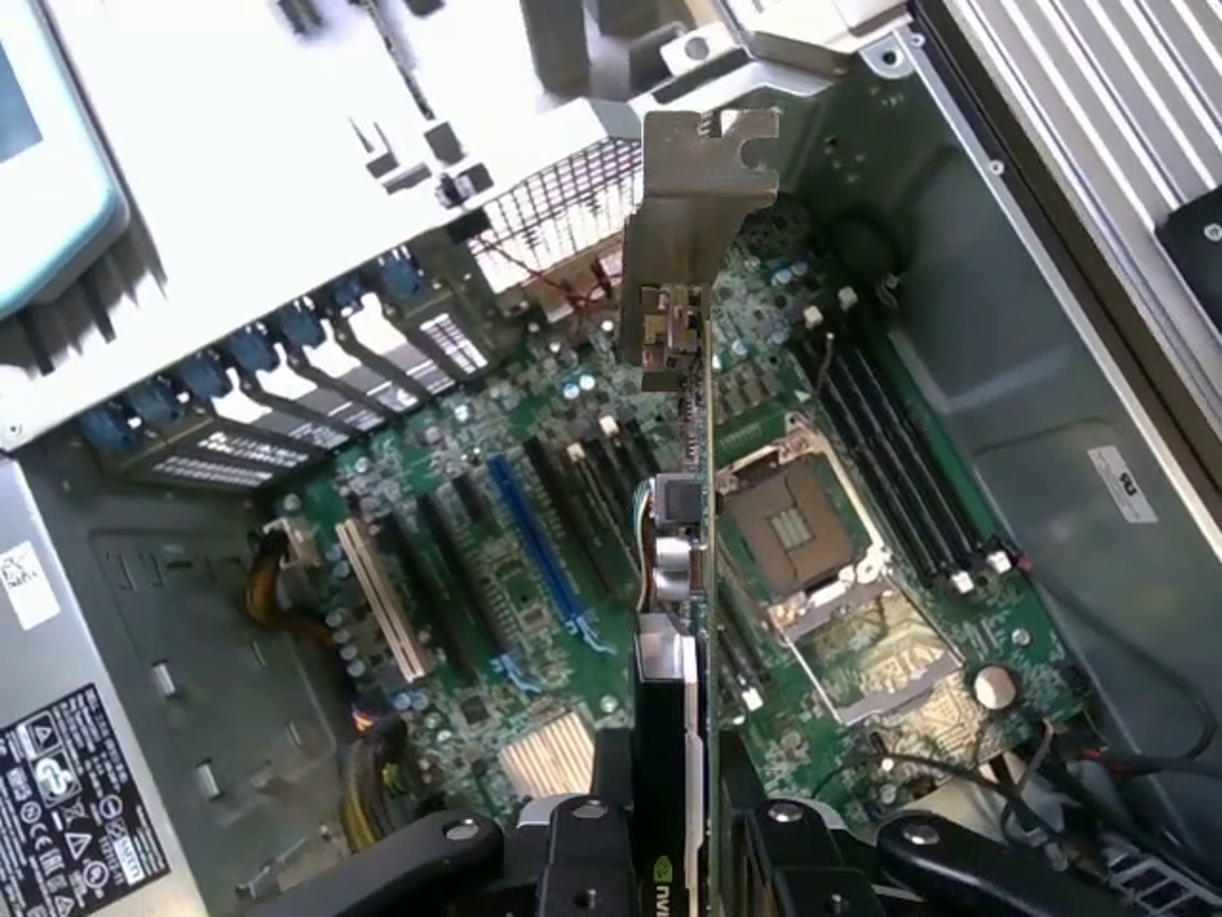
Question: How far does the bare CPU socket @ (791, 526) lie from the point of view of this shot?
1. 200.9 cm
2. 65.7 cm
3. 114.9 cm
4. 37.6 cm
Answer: 4

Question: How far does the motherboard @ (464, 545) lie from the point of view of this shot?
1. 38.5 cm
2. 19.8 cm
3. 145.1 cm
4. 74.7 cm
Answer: 1

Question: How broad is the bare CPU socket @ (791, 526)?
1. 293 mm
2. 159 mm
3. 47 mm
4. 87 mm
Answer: 3

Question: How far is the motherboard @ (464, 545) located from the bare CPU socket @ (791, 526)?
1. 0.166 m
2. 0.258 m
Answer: 1

